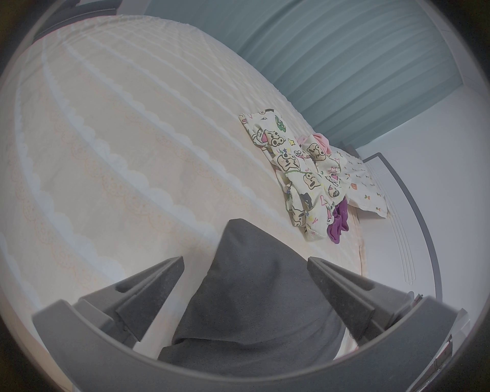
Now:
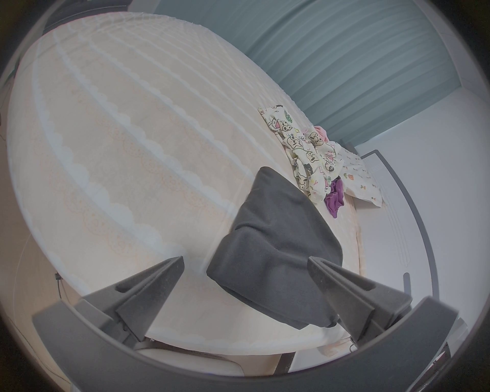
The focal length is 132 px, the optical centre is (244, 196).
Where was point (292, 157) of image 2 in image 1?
[284, 183]
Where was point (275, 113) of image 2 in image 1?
[262, 121]
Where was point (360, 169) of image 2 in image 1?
[363, 176]
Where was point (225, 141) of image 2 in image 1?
[168, 186]
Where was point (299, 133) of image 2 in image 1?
[295, 146]
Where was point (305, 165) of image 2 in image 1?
[301, 195]
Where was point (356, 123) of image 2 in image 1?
[357, 124]
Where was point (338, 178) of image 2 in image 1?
[343, 199]
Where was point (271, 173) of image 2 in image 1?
[243, 231]
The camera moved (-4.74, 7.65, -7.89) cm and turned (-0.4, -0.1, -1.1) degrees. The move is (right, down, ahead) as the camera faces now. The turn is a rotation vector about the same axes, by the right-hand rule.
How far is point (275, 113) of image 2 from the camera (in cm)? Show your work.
Same point in image 1: (262, 121)
Lens distortion: too large to triangulate
Estimated depth ≈ 33.8 cm
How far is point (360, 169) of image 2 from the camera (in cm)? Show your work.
Same point in image 1: (363, 176)
Lens distortion: too large to triangulate
Estimated depth ≈ 84.5 cm
